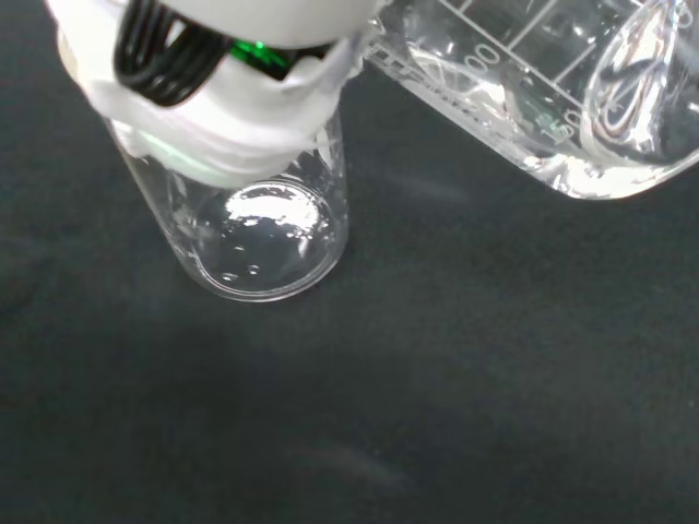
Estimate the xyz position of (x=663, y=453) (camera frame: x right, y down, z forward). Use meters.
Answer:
(0.090, 0.056, 0.196)

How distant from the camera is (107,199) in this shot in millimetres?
257

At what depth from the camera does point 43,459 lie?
202 mm

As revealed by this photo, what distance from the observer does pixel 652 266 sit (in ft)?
0.758

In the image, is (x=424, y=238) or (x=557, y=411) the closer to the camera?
(x=557, y=411)

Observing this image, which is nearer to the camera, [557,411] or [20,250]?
[557,411]

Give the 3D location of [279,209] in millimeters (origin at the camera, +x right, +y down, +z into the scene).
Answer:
(-23, -17, 211)

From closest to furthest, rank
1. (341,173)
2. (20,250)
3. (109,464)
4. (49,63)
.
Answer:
(109,464)
(341,173)
(20,250)
(49,63)

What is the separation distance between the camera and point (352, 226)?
24.6 centimetres

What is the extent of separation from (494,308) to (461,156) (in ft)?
0.226

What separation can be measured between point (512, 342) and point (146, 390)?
11.8 centimetres

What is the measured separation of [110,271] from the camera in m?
0.239

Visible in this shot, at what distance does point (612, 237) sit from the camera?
0.782 ft

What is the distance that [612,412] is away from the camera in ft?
0.667

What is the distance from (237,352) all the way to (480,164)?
0.387ft

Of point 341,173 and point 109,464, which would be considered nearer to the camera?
point 109,464

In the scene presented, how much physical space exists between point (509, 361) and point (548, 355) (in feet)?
0.042

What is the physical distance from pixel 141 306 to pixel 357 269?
0.076 meters

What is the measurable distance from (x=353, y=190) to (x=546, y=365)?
0.096 meters

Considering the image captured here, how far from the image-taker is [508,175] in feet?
0.841

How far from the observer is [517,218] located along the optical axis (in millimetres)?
245

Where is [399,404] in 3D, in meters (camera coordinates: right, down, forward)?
(0.014, 0.044, 0.207)

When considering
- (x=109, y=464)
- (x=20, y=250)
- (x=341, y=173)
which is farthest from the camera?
(x=20, y=250)
